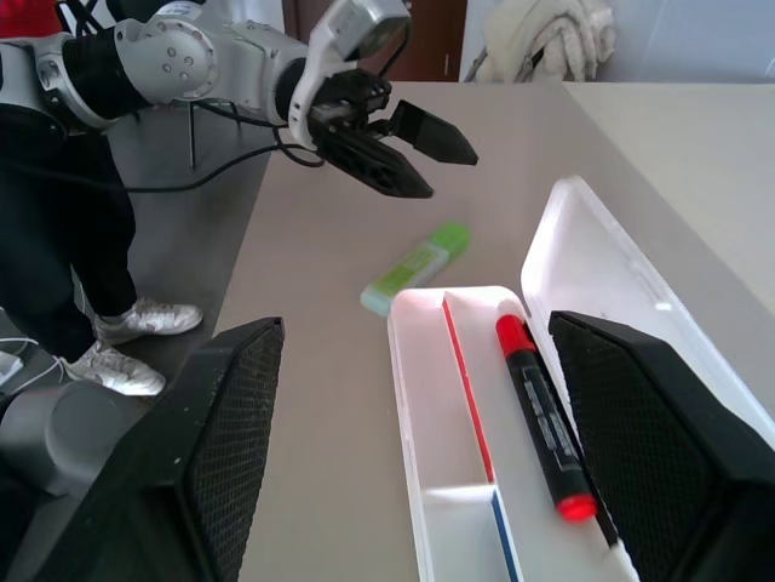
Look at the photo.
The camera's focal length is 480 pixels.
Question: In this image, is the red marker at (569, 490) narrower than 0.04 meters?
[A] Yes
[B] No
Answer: [A] Yes

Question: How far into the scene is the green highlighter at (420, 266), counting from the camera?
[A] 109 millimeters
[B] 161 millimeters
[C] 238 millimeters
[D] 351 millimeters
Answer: [D] 351 millimeters

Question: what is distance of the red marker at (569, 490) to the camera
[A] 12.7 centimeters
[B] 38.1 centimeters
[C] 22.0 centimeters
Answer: [C] 22.0 centimeters

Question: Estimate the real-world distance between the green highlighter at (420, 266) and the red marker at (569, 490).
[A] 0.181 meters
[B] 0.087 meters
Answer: [A] 0.181 meters

